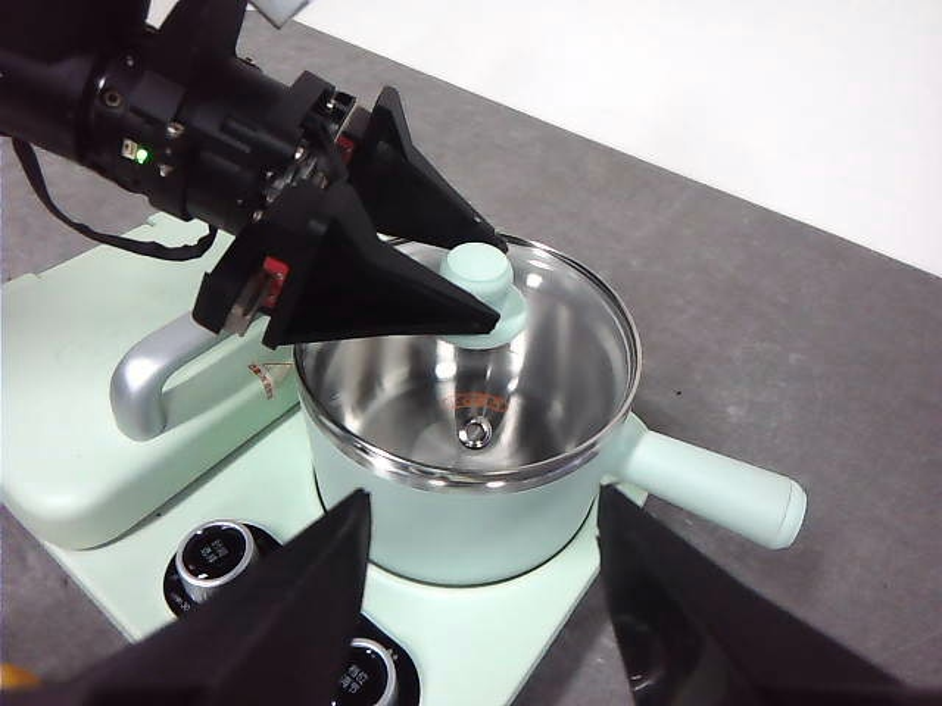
would 400 millimeters of forward travel leave the gripper short of the curved grey handle located at <144, 368>
Reply YES or NO.
Answer:
NO
Is the curved grey handle located at <144, 368> right of the gripper or left of it?
Answer:
That's left.
